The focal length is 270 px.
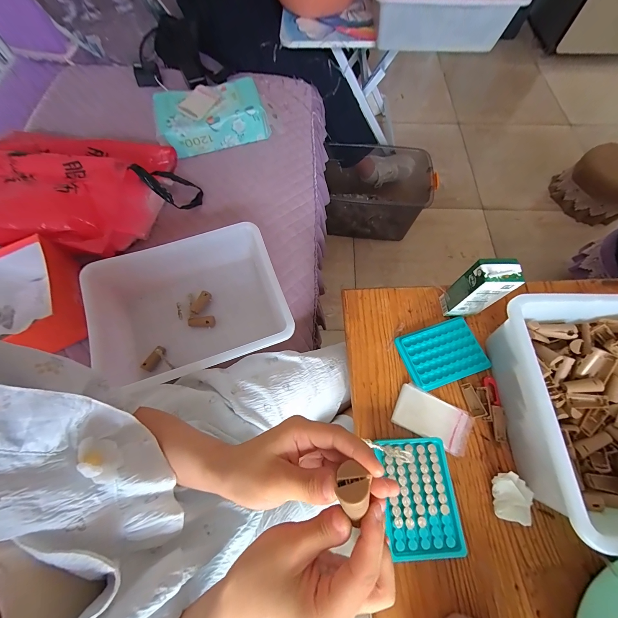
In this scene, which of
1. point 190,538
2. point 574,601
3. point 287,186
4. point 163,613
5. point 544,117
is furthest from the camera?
point 544,117

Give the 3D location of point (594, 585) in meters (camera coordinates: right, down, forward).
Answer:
(0.341, 0.330, 0.328)

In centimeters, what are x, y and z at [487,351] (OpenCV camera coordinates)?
(30.0, 7.1, 46.1)

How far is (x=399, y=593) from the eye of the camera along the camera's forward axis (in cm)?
34.9

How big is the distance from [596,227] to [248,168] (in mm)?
1540

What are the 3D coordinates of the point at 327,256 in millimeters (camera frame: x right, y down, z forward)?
(81, -231, 1200)

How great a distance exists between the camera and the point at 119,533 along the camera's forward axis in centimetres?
22.0

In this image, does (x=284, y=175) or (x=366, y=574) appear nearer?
(x=366, y=574)

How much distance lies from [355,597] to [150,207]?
2.397 feet

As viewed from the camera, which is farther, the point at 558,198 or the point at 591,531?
the point at 558,198

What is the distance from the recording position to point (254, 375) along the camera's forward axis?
1.590 ft

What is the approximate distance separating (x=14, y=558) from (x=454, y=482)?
18.20 inches

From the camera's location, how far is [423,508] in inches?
13.81

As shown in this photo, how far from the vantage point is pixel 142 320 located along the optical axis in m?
0.613

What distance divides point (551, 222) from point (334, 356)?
137.5 cm

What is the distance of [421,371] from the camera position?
444mm

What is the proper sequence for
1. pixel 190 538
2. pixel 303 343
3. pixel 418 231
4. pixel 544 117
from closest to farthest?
1. pixel 190 538
2. pixel 303 343
3. pixel 418 231
4. pixel 544 117

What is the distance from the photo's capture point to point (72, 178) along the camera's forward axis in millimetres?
553

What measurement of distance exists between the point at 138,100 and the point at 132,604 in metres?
1.196

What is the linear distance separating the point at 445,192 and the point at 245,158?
101.8cm

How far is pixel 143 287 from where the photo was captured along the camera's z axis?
56.9 cm

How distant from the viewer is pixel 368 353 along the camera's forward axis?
18.56 inches

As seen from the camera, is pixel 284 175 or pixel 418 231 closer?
pixel 284 175
